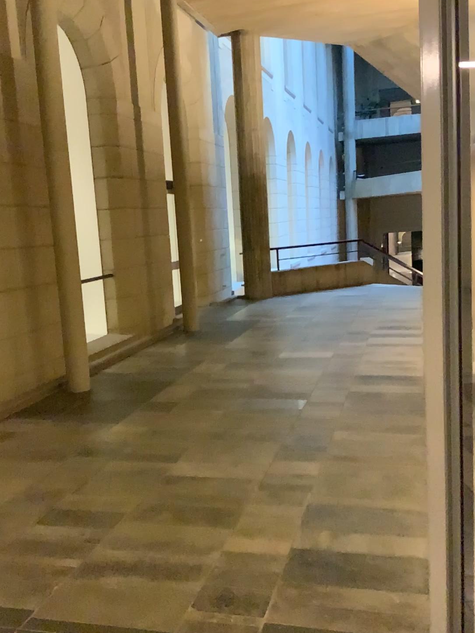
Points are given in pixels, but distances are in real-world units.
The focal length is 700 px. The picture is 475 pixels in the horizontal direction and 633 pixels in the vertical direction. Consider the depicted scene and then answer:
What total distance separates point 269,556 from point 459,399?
1.82m

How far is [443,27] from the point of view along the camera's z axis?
1304 millimetres

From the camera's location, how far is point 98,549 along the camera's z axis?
323cm

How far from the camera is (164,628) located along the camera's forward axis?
2.57m

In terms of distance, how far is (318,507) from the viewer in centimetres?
359

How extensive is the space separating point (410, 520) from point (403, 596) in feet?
2.13

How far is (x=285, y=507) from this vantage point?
361 centimetres

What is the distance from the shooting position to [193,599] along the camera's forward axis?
276 cm

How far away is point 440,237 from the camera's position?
4.64 ft

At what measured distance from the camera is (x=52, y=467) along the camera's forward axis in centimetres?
435

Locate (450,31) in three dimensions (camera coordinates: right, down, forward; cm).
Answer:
(39, -52, 130)

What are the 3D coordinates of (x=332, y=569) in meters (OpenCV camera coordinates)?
(0.39, 1.06, 2.95)

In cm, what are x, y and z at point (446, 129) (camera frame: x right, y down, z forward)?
(39, -35, 133)

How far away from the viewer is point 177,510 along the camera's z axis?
3.63 metres
